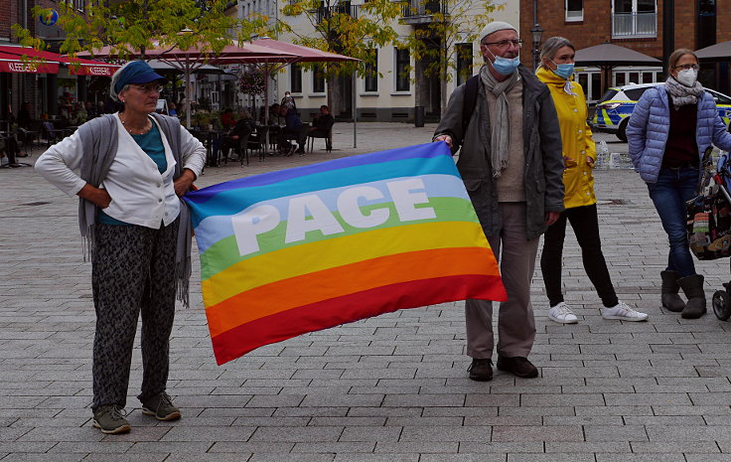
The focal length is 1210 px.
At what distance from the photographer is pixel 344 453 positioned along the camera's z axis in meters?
5.07

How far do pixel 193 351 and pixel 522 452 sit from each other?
3.01 m

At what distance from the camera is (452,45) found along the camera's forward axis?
196 feet

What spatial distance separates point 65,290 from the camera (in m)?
10.0

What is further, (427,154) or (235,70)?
(235,70)

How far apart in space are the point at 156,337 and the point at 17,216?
11621mm

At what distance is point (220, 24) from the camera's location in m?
26.0

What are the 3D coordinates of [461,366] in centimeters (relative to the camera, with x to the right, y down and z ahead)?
(54, 76, 678)

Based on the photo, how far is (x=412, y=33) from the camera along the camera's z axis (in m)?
57.7

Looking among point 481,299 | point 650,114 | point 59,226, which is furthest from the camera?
point 59,226

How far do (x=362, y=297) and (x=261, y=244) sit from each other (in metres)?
0.54

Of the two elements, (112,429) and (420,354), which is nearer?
(112,429)

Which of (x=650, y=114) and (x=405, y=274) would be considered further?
(x=650, y=114)

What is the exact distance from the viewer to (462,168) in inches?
251

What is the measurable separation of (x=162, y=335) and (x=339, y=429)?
100 centimetres

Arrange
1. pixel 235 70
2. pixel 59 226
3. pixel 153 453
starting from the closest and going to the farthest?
1. pixel 153 453
2. pixel 59 226
3. pixel 235 70

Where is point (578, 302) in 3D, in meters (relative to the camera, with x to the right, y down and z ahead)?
(1.57, 0.53, 8.92)

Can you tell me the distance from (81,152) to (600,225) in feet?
31.5

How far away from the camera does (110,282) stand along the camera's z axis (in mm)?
5555

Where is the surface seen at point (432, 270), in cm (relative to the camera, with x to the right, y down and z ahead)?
(33, 19, 592)

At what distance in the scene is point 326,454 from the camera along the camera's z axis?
5.06 metres

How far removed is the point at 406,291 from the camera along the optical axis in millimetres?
5867

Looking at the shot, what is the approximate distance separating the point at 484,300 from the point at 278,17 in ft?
222
